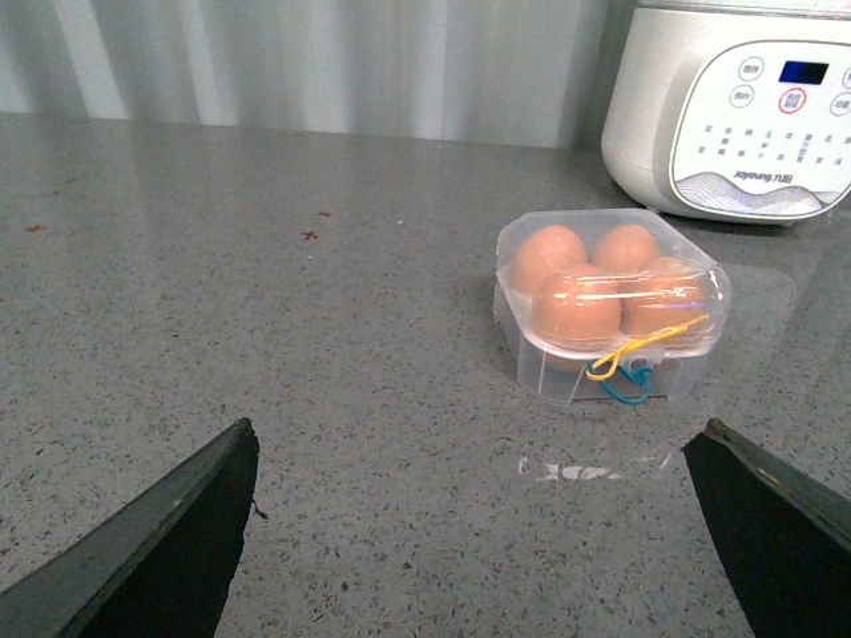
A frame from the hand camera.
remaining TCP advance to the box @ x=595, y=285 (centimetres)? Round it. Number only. 15
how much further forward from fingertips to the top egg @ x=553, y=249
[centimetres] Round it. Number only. 19
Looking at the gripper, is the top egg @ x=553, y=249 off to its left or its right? right
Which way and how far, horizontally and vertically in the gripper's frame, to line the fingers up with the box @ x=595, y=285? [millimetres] 72 to the right; 38 down
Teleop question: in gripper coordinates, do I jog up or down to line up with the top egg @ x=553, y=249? down
